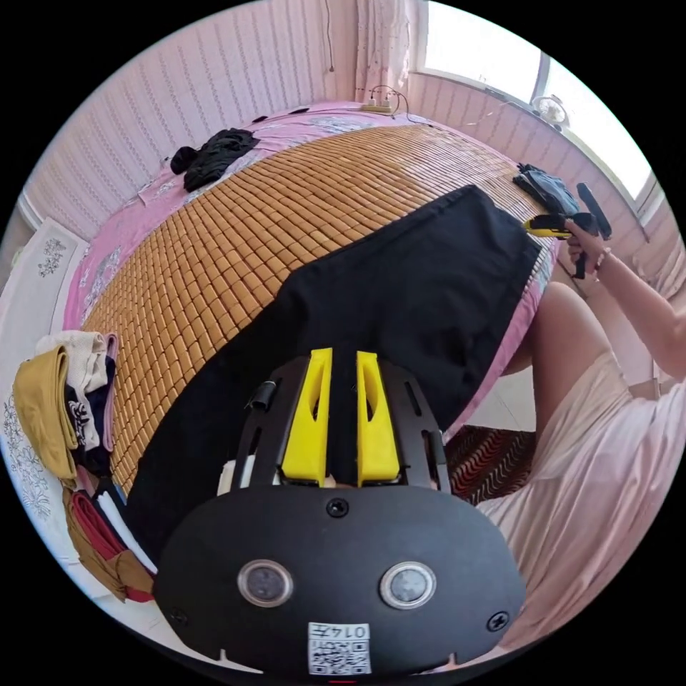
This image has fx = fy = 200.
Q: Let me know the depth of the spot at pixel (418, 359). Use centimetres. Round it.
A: Around 24 centimetres
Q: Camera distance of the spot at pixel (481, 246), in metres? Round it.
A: Around 0.30 metres
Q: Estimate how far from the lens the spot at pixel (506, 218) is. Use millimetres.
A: Around 339 millimetres
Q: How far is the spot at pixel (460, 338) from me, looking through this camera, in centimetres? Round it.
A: Around 25 centimetres
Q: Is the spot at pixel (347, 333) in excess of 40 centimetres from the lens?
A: No
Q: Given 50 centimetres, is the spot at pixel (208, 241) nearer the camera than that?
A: Yes
